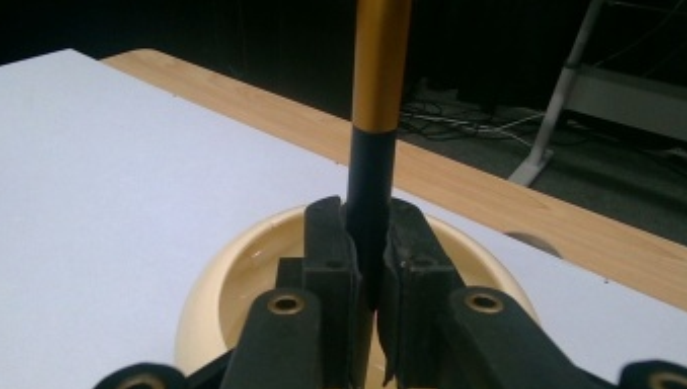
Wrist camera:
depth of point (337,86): 1.56 m
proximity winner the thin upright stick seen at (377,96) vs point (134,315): The thin upright stick seen at (377,96)
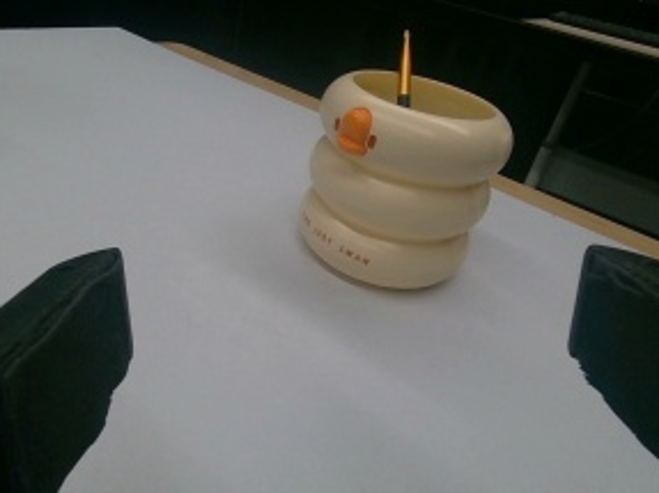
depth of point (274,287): 0.26 m
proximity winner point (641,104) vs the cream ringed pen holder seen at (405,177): The cream ringed pen holder seen at (405,177)
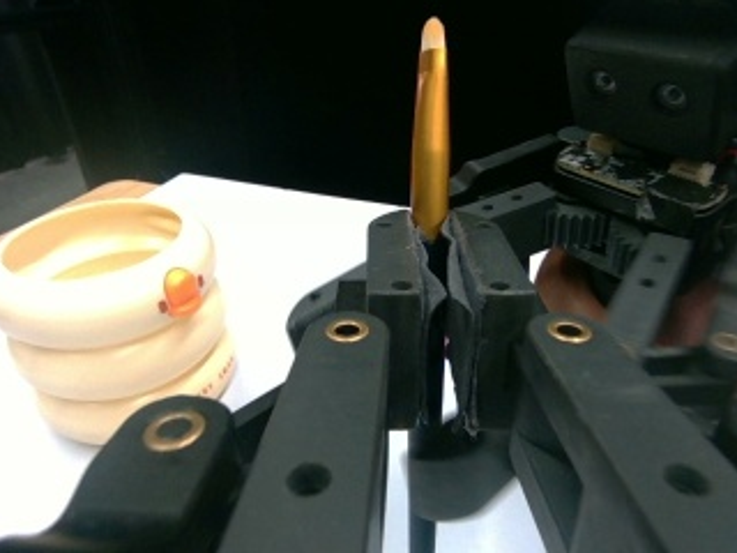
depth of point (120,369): 0.23 m
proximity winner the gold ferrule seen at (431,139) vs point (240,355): The gold ferrule seen at (431,139)
